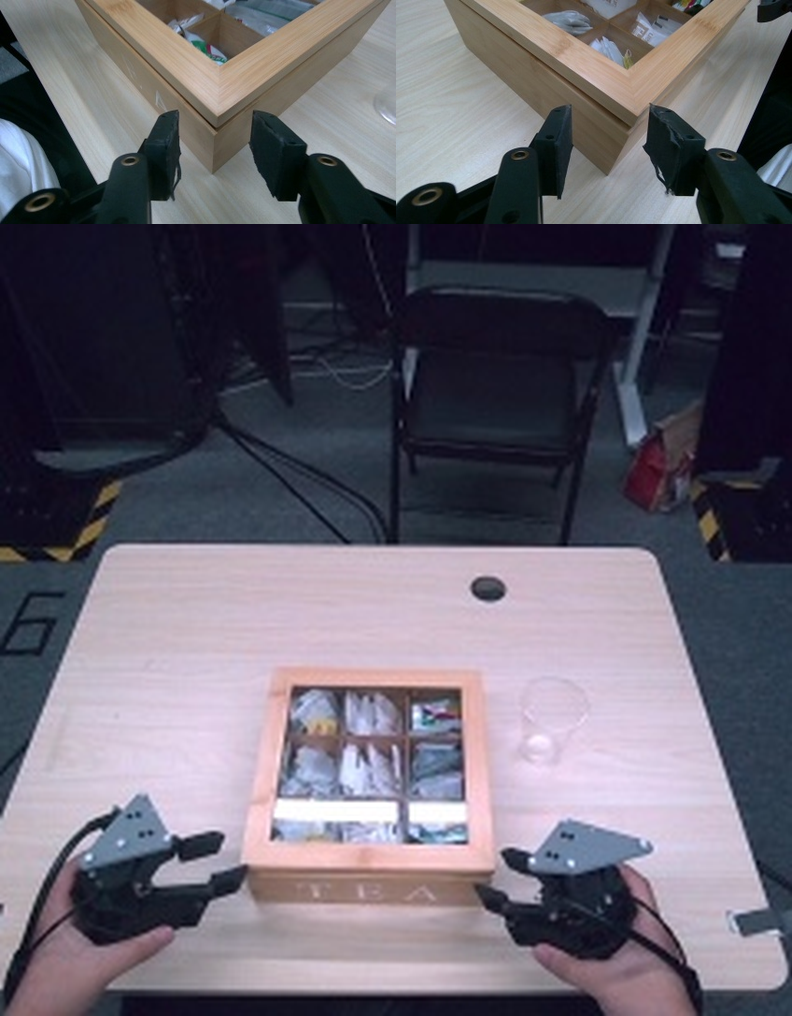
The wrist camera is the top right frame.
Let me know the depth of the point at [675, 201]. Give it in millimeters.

About 169 millimeters.

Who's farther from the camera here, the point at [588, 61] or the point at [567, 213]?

That would be the point at [567, 213].

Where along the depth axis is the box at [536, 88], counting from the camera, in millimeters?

170 millimeters, roughly.

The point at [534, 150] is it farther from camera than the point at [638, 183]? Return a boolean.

False

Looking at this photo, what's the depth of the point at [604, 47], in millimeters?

Looks like 163 millimeters.

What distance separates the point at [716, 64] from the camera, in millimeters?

Approximately 281 millimeters.

